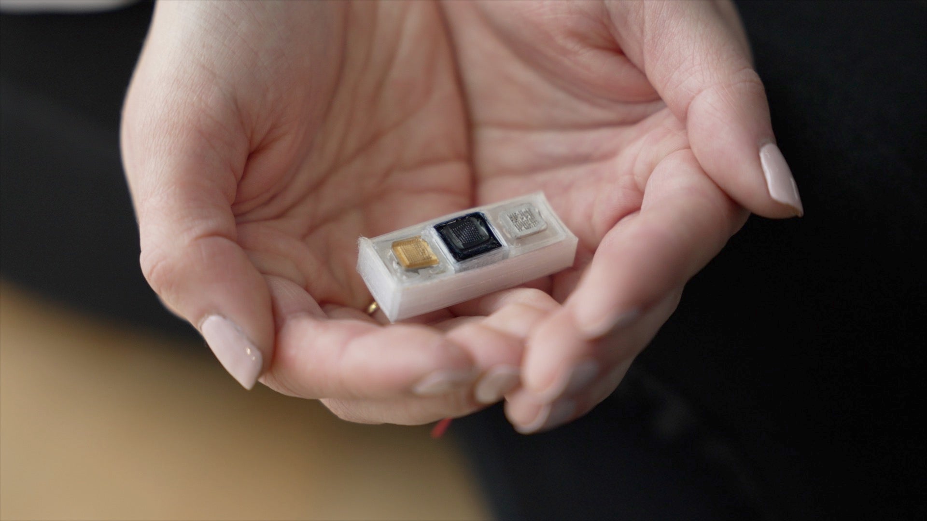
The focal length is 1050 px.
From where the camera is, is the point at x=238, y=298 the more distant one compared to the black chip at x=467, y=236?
no

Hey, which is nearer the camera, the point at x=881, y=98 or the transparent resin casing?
the transparent resin casing

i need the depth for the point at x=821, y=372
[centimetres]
24 centimetres

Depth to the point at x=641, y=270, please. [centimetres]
16 centimetres

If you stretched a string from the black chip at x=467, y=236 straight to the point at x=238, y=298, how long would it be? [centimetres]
5 centimetres

